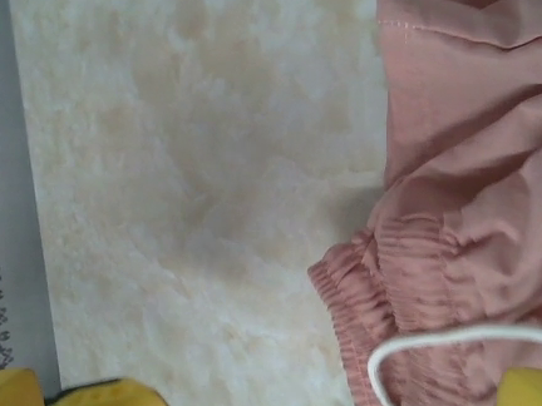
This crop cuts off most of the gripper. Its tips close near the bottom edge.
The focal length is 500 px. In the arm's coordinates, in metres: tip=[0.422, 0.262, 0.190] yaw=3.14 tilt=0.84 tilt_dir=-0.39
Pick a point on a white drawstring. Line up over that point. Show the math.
White drawstring: pixel (467, 335)
Spot straight below the gripper: (512, 263)
Offset right in the picture ≈ -0.015 m
Offset up in the picture ≈ -0.033 m
Picture right, in the arm's axes = (cos(yaw), sin(yaw)) = (cos(3.14), sin(3.14)) = (-1.000, 0.002)
Picture up, in the arm's axes = (-sin(yaw), cos(yaw)) = (-0.002, -1.000)
Move = offset right * picture right + offset up * picture up = -0.015 * (-1.000, 0.002) + (-0.033) * (-0.002, -1.000) = (0.015, 0.033) m
Target = tip + move = (0.422, 0.262) + (0.015, 0.033) = (0.437, 0.295) m
Length of the move = sqrt(0.015^2 + 0.033^2) = 0.036 m
Lined up already (within 0.02 m)? 0.036 >= 0.02, so no
